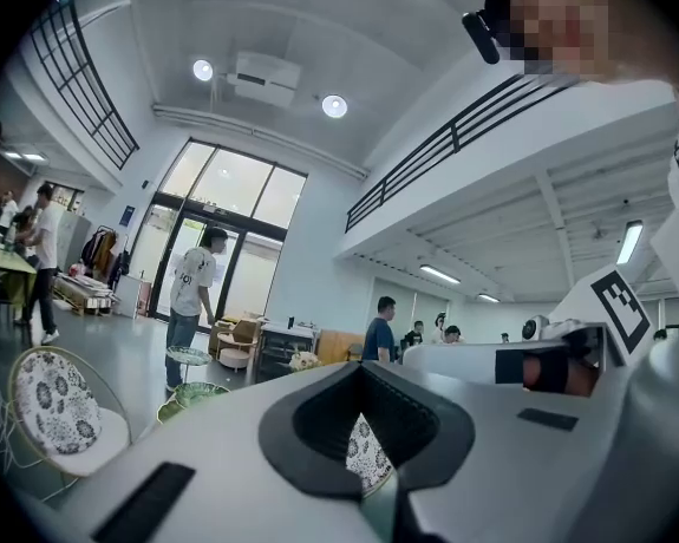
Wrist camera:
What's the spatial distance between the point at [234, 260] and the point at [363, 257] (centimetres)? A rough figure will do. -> ~306 cm
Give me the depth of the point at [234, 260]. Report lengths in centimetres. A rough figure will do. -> ~371 cm
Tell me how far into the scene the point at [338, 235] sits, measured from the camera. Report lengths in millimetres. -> ~4401 mm
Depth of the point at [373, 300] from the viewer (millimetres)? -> ~4614 mm
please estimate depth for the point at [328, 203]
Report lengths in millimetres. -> ~4416 mm
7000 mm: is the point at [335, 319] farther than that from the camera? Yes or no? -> no
